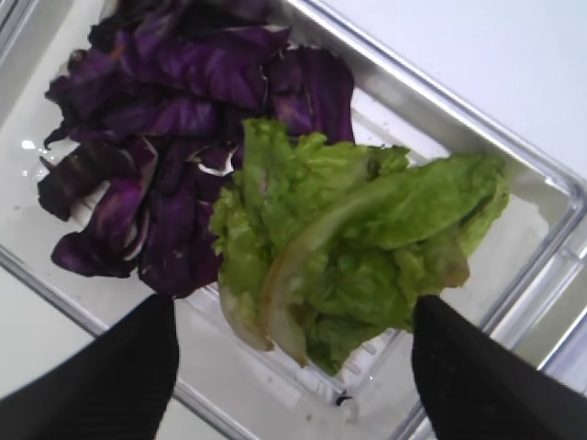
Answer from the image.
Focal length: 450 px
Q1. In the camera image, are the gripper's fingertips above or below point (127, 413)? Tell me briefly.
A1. The gripper's fingertips appear above point (127, 413) in the camera image.

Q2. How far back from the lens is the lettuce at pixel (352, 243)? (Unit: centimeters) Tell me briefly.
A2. Close to 16.6 centimetres.

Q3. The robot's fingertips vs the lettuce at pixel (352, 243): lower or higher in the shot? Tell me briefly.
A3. In the shot, the robot's fingertips appear lower than the lettuce at pixel (352, 243).

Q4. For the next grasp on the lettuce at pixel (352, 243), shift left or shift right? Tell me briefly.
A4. It's right for the lettuce at pixel (352, 243).

